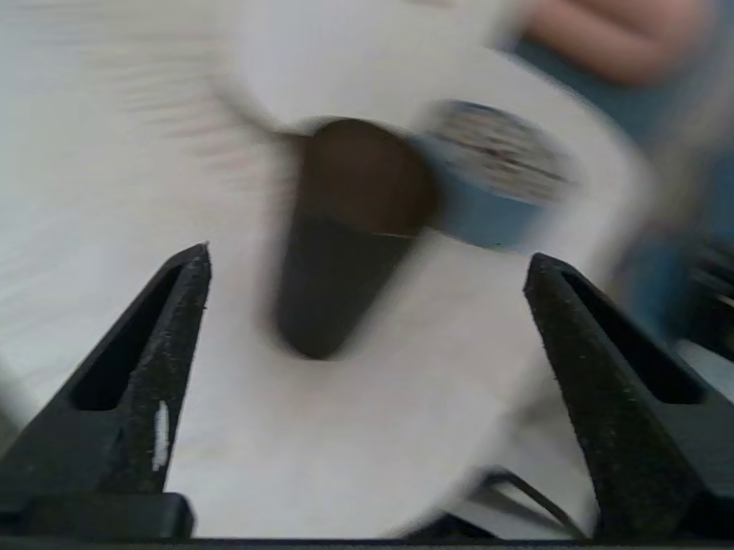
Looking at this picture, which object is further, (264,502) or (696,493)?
(264,502)

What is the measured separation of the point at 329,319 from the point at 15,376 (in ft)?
0.51

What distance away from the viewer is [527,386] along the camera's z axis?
32.4 cm

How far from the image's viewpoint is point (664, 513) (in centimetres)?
8.1

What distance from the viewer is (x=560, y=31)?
108.6cm

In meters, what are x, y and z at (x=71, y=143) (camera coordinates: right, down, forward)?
(-0.211, -0.094, 0.339)

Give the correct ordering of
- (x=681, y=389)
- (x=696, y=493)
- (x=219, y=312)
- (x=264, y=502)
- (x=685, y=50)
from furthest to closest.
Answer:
1. (x=685, y=50)
2. (x=219, y=312)
3. (x=264, y=502)
4. (x=681, y=389)
5. (x=696, y=493)

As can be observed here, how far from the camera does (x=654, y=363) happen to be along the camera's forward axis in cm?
10.2

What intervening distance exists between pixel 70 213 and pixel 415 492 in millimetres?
263

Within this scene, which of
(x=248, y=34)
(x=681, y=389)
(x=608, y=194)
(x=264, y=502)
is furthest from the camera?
(x=608, y=194)

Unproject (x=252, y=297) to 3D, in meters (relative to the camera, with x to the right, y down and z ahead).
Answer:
(-0.071, 0.014, 0.303)

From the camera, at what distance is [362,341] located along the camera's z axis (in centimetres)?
30.7

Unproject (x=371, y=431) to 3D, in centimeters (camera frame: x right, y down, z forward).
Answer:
(0.2, 8.5, 27.1)

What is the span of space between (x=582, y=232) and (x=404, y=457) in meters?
0.30

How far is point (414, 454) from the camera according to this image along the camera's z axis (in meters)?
0.27

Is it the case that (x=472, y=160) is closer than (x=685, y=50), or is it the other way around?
(x=472, y=160)

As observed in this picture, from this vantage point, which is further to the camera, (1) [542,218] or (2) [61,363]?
(1) [542,218]

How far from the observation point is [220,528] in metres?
0.22

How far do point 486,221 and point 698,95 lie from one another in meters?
0.97

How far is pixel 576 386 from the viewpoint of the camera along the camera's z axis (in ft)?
0.36

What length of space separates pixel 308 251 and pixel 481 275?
0.20m

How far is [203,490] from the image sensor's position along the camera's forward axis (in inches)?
8.83

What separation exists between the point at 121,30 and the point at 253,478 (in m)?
0.43
